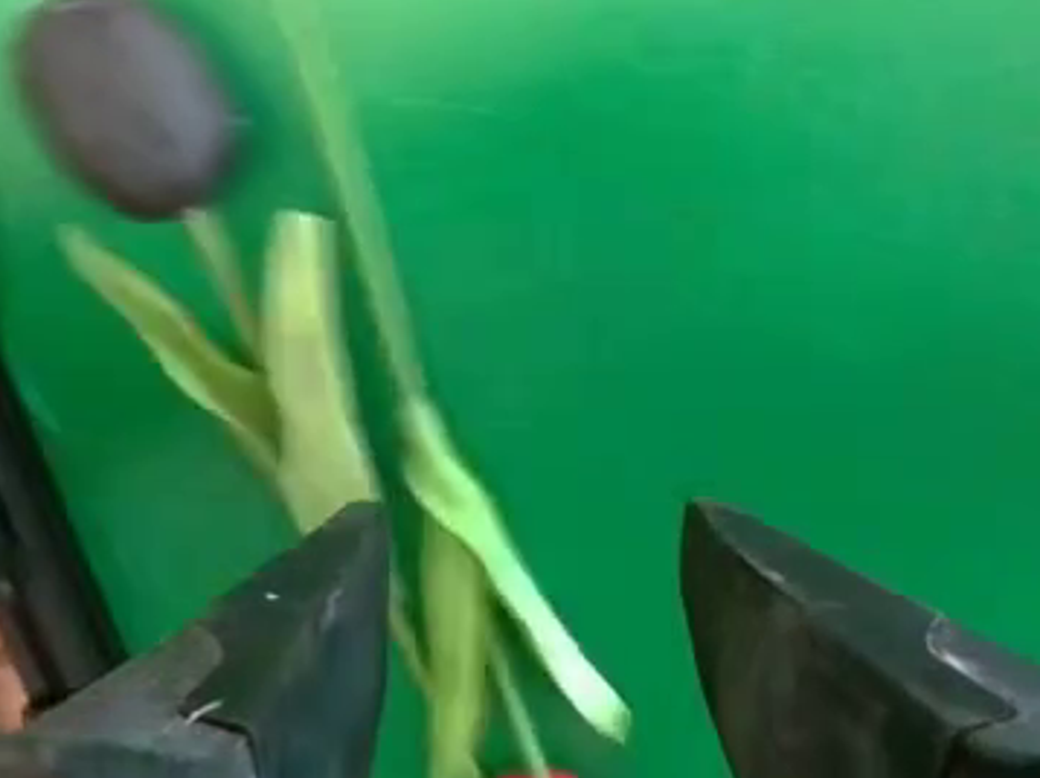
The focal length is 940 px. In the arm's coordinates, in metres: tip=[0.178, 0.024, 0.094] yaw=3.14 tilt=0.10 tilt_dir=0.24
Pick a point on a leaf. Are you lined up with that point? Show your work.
Leaf: at (222, 387)
Going straight down, the gripper lands at: (544, 297)
Offset right in the picture ≈ -0.073 m
Offset up in the picture ≈ -0.021 m
Picture right, in the arm's axes = (cos(yaw), sin(yaw)) = (cos(3.14), sin(3.14)) = (-1.000, 0.002)
Picture up, in the arm's axes = (-sin(yaw), cos(yaw)) = (-0.002, -1.000)
Move = offset right × picture right + offset up × picture up = -0.073 × (-1.000, 0.002) + (-0.021) × (-0.002, -1.000) = (0.073, 0.021) m
New position = tip + move = (0.178, 0.024) + (0.073, 0.021) = (0.251, 0.045) m
Length of the move = √(0.073² + 0.021²) = 0.076 m
Lined up (within 0.02 m)? 0.076 ≥ 0.02, so no
